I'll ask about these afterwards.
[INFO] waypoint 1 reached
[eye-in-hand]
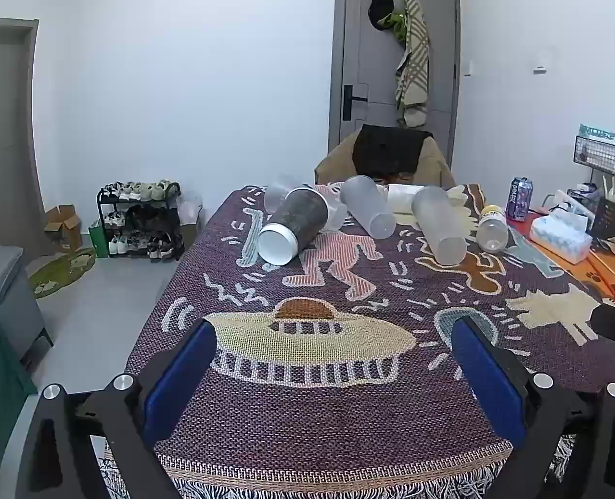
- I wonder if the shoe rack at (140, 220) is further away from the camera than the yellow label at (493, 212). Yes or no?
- yes
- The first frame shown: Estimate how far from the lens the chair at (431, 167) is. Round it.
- 3 feet
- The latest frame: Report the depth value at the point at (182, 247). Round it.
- 7 feet
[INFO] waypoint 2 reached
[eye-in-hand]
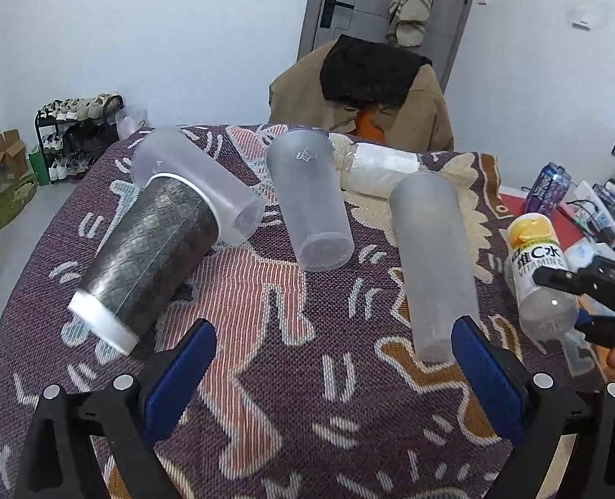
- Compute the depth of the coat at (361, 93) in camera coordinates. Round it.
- 3 feet
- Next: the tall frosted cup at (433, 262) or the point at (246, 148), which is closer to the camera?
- the tall frosted cup at (433, 262)
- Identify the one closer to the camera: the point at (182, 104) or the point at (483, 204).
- the point at (483, 204)
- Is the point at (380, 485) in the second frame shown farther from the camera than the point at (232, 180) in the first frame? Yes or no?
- no
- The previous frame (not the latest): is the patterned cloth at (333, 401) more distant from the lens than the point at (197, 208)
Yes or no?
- no
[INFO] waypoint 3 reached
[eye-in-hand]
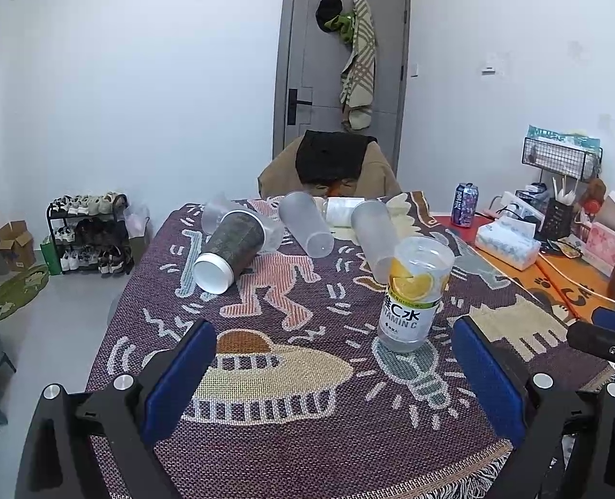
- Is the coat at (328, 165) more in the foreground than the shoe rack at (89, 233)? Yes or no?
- yes
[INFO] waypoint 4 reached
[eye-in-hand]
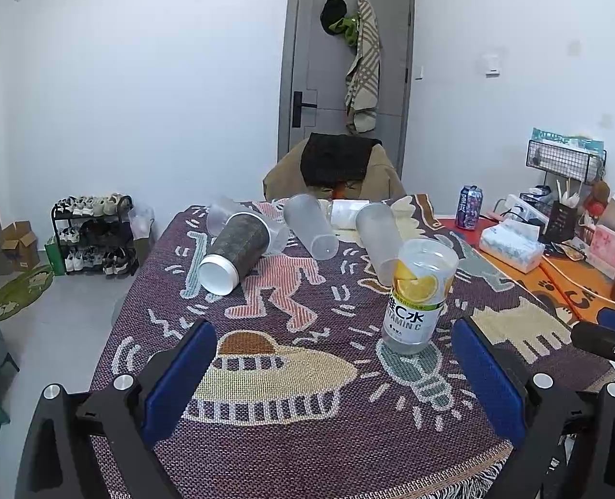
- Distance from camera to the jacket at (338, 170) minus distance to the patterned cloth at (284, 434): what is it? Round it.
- 3 feet
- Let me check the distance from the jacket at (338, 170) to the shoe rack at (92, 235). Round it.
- 6 feet
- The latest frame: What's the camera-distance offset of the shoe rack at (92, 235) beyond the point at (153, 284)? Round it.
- 4 feet
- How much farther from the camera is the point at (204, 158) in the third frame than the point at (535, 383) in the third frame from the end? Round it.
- 6 feet
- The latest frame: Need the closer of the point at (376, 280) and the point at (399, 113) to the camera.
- the point at (376, 280)
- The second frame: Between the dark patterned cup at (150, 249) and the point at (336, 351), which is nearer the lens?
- the dark patterned cup at (150, 249)
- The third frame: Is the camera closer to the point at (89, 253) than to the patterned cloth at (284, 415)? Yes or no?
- no
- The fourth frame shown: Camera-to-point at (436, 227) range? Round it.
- 2 feet
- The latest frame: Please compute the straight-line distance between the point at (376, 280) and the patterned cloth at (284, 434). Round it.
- 1 foot
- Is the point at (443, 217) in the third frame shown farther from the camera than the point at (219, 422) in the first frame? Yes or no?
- yes
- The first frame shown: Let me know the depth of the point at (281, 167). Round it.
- 6 feet
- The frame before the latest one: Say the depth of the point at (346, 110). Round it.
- 6 feet
